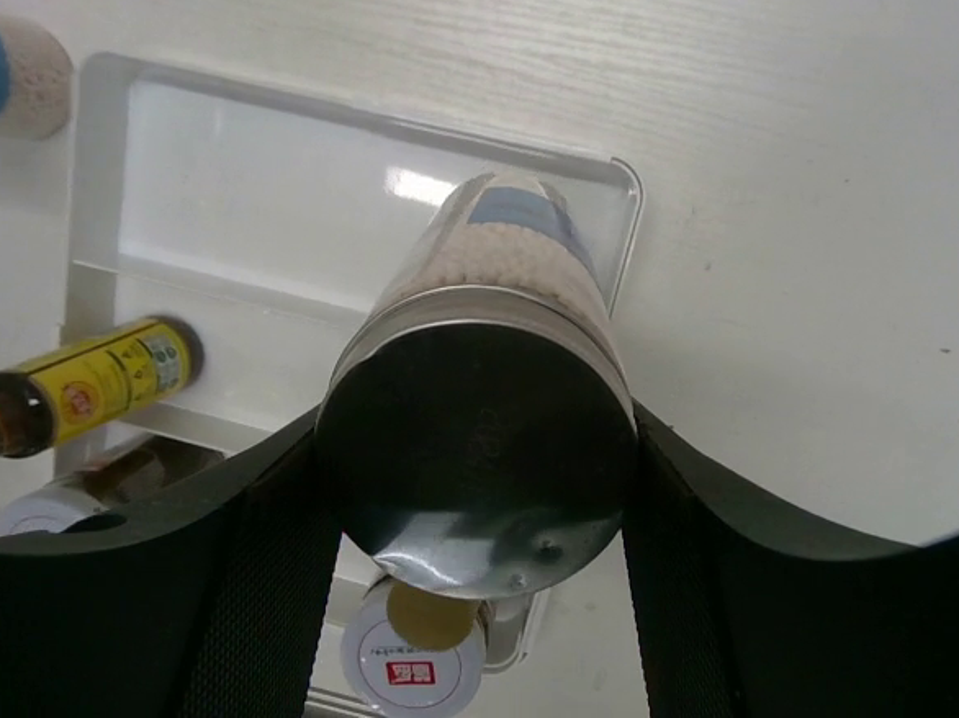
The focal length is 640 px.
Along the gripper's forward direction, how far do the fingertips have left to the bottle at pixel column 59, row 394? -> The bottle at pixel column 59, row 394: 6.2 cm.
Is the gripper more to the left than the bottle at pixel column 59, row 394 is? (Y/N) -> N
